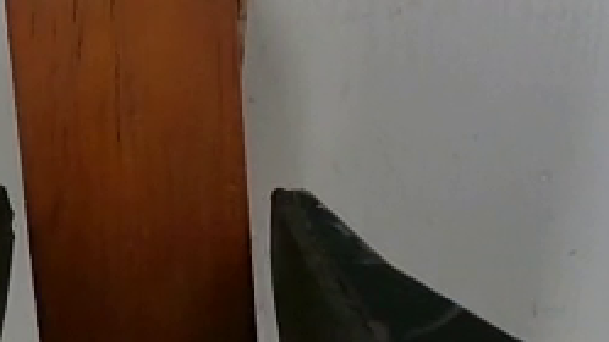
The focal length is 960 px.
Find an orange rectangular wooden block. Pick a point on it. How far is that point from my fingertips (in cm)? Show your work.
Where the fingertips would meet: at (133, 210), depth: about 14.9 cm
Orange rectangular wooden block: at (123, 62), depth: about 12.2 cm
Forward = object depth - fingertip depth = 12.2 - 14.9 = -2.7 cm
Right of the fingertips: about 0.0 cm
Down from the fingertips: about -2.2 cm
Straight-line distance = sqrt(forward^2 + right^2 + down^2) = sqrt((-2.7)^2 + 0.0^2 + (-2.2)^2) = 3.5 cm
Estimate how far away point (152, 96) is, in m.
0.123
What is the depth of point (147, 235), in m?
0.126
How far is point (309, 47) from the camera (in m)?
0.209
